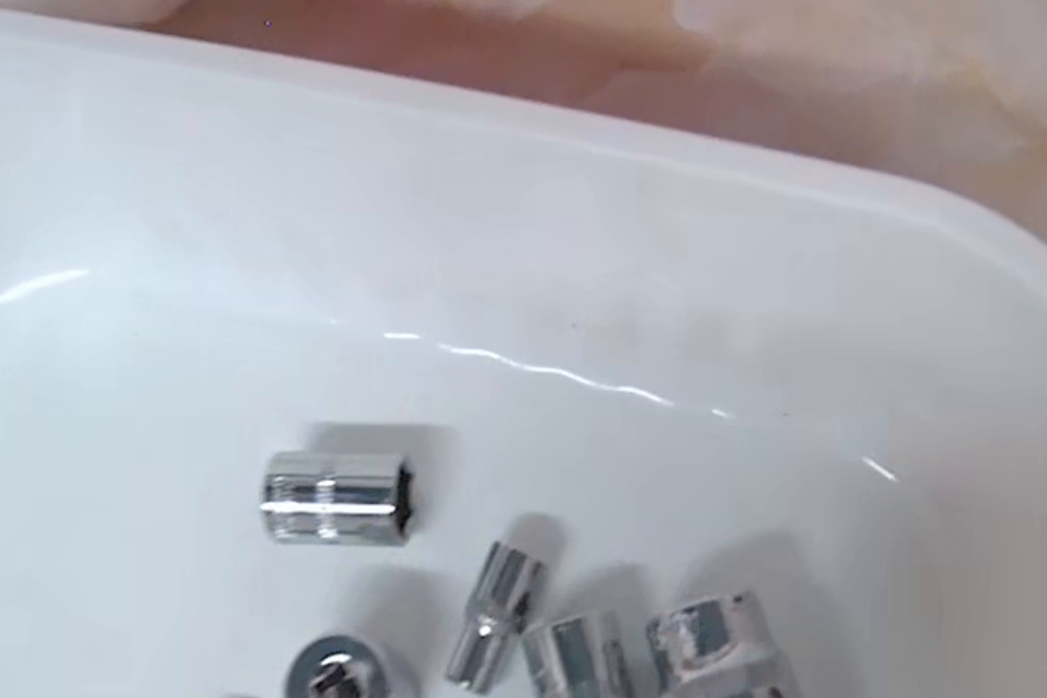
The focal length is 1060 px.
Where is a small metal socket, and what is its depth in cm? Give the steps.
Pixel: (331, 498)
Edges: (262, 495), (413, 500)
Size in pixels = √((413 - 262)² + (500 - 495)²) = 151 px
Real size ≈ 3.0 cm
Depth = focal length × real size / size in pixels = 1060 × 3.0 / 151 = 21.1 cm
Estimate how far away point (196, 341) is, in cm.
22.2
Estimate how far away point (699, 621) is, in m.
0.180
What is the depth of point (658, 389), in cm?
20.4
